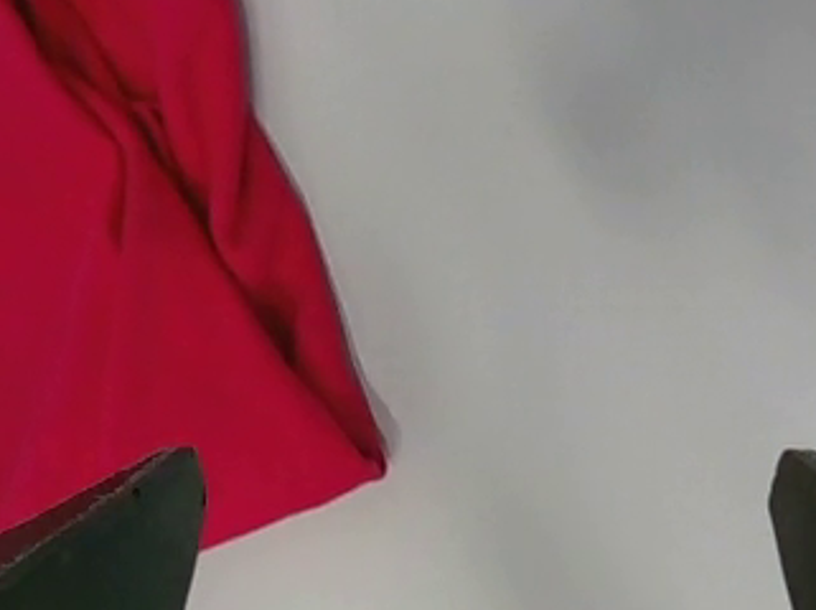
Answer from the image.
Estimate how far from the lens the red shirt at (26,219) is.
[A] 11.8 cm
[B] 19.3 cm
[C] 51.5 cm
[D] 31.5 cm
D

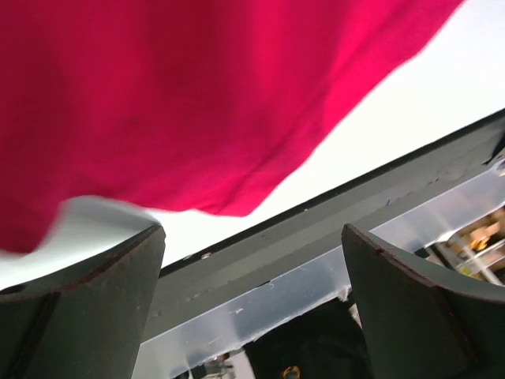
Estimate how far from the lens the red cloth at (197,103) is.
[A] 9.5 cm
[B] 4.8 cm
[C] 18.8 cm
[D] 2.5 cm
A

